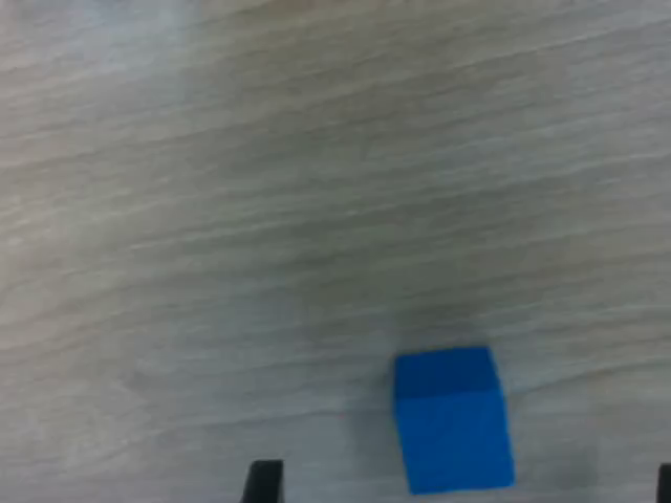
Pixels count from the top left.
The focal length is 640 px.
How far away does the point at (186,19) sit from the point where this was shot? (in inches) 6.1 in
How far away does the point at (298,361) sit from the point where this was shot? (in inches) 7.0 in
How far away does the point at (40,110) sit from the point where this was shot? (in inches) 6.5 in
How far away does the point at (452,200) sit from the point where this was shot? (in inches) 6.3 in
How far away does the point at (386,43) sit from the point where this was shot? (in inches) 5.9 in
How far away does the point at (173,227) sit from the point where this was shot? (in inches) 6.7 in
